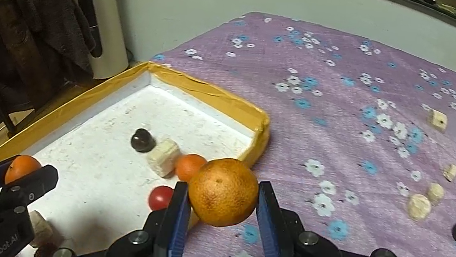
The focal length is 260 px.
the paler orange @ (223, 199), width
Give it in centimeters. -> Approximately 2.9 centimeters.
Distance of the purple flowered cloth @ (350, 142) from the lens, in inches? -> Approximately 11.4 inches.
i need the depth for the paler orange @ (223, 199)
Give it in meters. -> Approximately 0.097 meters.
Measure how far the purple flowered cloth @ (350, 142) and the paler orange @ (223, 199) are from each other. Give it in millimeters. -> Approximately 249 millimeters.
